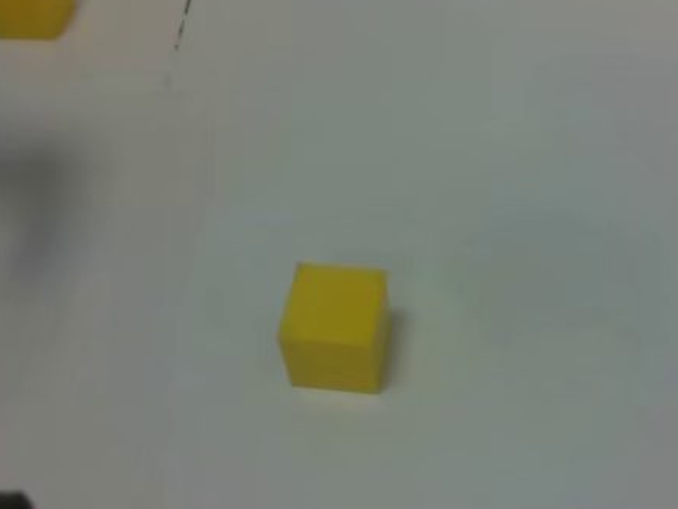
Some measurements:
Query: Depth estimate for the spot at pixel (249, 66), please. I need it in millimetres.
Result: 530 millimetres
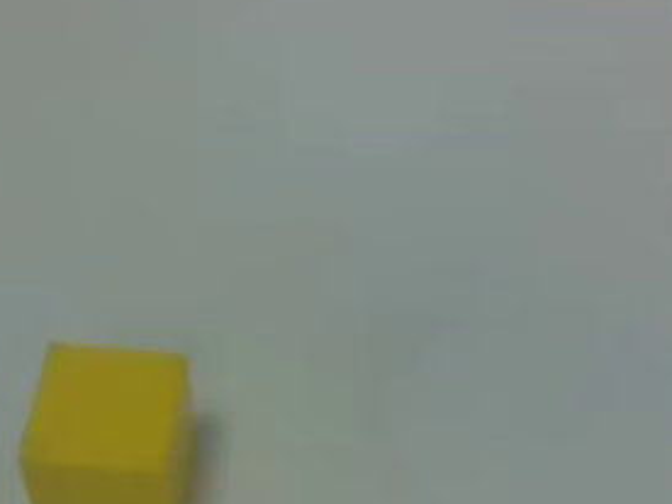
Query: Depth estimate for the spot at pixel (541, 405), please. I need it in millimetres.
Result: 409 millimetres
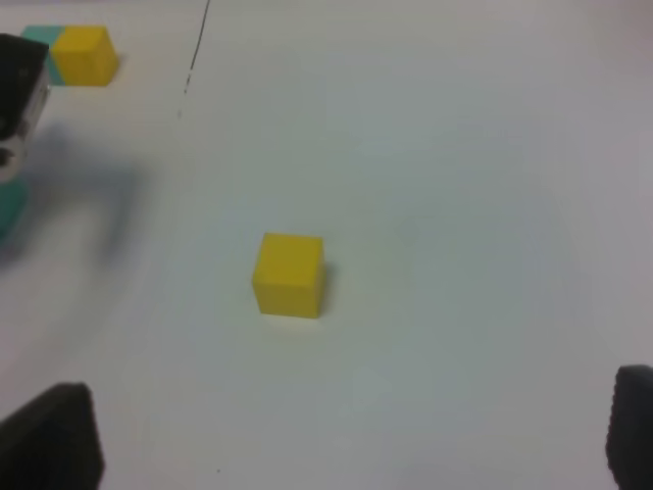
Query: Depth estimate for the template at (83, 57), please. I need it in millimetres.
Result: 512 millimetres
